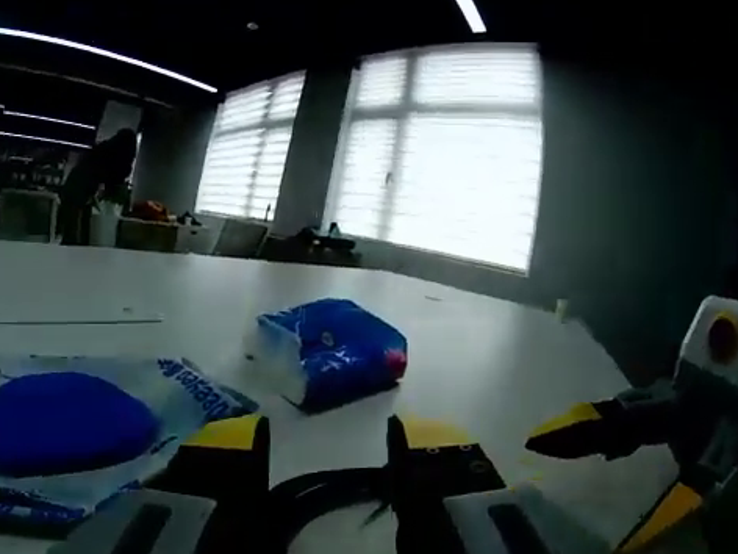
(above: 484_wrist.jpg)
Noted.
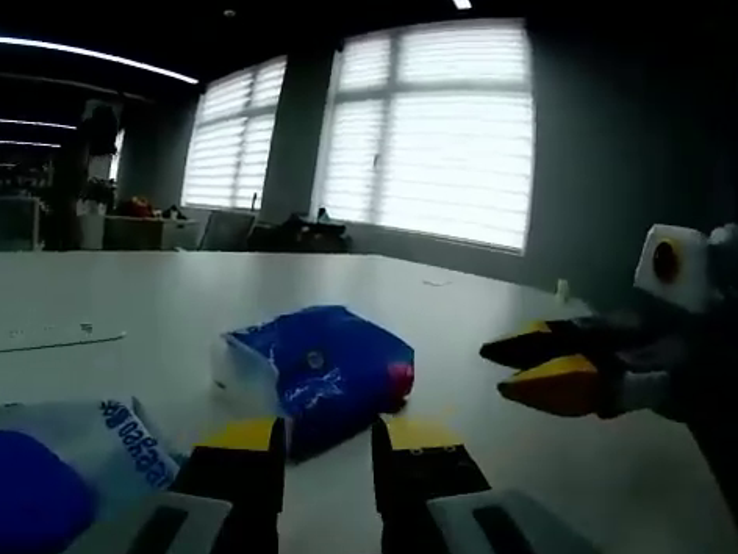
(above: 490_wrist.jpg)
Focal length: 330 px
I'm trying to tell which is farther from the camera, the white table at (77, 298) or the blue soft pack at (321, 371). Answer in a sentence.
The white table is farther.
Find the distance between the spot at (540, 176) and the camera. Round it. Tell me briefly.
Estimated at 1.9 meters.
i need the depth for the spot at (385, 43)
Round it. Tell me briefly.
Somewhere near 2.4 meters.
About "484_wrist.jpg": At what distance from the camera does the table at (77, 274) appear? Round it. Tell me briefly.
Roughly 0.4 meters.
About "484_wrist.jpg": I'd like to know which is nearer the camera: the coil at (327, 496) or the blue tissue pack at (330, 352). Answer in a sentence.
I'd say the coil.
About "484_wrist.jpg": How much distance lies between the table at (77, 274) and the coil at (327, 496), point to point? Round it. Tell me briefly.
Estimated: 0.5 meters.
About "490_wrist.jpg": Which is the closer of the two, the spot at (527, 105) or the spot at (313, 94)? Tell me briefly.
the spot at (527, 105)
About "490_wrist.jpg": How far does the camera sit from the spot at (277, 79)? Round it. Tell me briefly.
3.1 meters from the camera.
